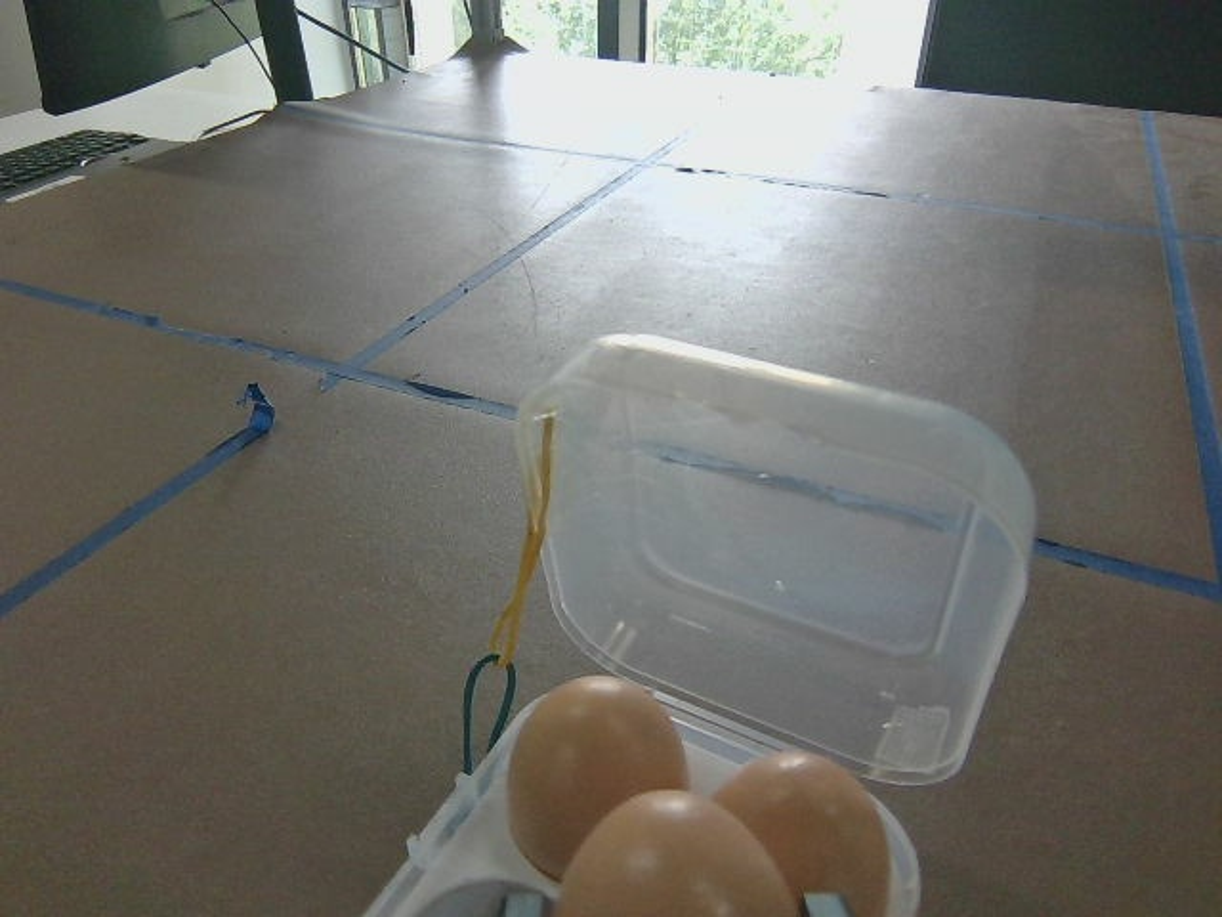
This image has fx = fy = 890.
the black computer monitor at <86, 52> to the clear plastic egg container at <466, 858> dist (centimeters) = 83.7
